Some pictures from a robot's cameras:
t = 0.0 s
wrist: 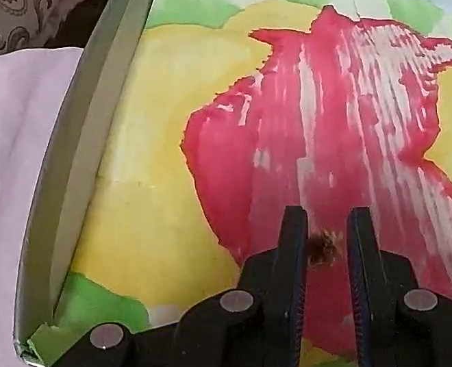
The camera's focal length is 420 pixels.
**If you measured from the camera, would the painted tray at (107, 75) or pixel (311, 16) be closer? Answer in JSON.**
{"value": "painted tray at (107, 75)"}

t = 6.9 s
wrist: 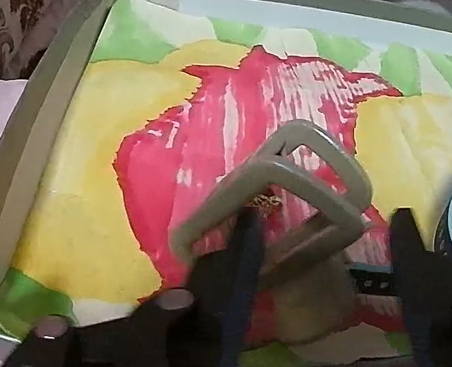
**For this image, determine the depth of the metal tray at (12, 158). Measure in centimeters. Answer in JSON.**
{"value_cm": 15.0}

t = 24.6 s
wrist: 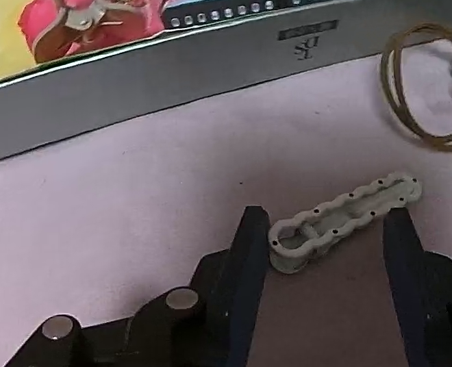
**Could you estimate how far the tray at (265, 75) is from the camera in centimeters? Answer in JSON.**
{"value_cm": 16.0}

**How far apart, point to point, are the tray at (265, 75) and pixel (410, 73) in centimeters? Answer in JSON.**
{"value_cm": 6.3}

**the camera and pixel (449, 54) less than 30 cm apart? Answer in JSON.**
{"value": true}

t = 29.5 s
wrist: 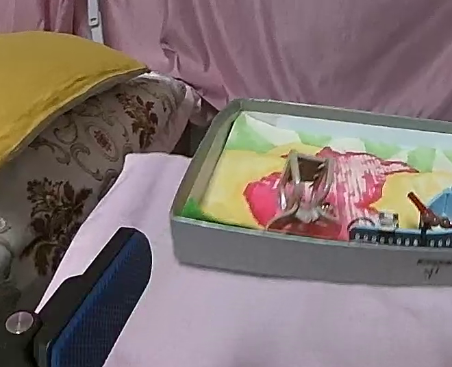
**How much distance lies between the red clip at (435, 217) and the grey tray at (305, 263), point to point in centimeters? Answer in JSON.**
{"value_cm": 9.9}

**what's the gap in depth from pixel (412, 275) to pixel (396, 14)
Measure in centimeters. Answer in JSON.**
{"value_cm": 94.7}

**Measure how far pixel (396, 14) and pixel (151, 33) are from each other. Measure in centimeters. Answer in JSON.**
{"value_cm": 84.1}

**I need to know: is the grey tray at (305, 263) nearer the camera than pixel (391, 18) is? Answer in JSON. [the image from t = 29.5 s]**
{"value": true}

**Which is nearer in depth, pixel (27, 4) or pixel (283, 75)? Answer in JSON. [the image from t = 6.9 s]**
{"value": "pixel (283, 75)"}

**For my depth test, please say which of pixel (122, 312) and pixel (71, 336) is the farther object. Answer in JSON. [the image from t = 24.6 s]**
{"value": "pixel (122, 312)"}

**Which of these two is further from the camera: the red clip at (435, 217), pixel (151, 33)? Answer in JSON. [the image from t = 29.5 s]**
{"value": "pixel (151, 33)"}

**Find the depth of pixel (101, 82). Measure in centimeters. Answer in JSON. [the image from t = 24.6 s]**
{"value_cm": 14.0}

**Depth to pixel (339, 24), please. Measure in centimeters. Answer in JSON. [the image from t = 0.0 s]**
{"value_cm": 22.6}

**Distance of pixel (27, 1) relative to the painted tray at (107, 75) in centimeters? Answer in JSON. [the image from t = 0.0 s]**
{"value_cm": 45.2}

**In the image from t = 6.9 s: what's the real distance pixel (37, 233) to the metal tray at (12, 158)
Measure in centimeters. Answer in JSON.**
{"value_cm": 3.0}

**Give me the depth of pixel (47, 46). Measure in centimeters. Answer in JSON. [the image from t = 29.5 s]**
{"value_cm": 73.9}

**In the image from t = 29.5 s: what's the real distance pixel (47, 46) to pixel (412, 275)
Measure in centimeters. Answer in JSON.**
{"value_cm": 75.0}

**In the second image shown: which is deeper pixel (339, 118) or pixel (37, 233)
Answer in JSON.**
{"value": "pixel (339, 118)"}

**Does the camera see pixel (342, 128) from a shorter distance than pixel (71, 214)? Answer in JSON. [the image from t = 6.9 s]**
{"value": false}

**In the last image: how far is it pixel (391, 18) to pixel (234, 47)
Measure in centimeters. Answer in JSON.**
{"value_cm": 53.5}

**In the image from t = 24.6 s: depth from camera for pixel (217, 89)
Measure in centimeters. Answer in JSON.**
{"value_cm": 16.0}

